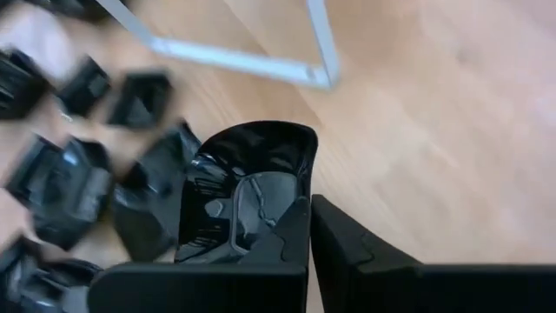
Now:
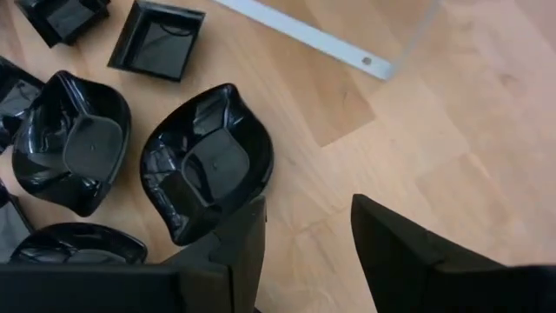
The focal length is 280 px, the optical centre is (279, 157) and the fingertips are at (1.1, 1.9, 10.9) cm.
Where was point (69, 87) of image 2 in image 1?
[77, 148]
